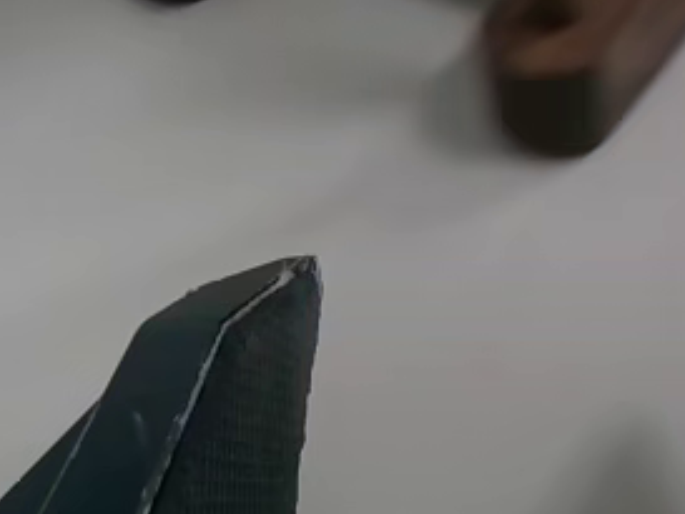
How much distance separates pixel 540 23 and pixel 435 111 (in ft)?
0.091

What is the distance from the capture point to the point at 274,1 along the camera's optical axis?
210 millimetres

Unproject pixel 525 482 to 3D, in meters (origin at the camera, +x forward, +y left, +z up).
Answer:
(0.126, -0.023, -0.029)

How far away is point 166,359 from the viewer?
0.253 feet

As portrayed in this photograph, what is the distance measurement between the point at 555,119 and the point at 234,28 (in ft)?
0.257

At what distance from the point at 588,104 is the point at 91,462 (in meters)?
0.111

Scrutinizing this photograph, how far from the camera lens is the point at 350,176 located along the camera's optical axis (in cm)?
17.2

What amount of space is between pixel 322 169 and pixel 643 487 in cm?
8.0

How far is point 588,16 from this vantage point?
0.518 feet

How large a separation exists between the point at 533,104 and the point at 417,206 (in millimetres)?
25

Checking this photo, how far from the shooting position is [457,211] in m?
0.161

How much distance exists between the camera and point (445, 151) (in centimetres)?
17.1

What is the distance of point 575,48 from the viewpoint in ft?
0.506

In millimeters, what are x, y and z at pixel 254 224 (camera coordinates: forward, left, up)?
(170, 14, 6)

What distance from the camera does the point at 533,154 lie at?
0.545 ft

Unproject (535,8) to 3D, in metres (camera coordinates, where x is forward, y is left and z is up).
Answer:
(0.157, -0.031, 0.040)

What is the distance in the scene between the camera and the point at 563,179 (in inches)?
6.34
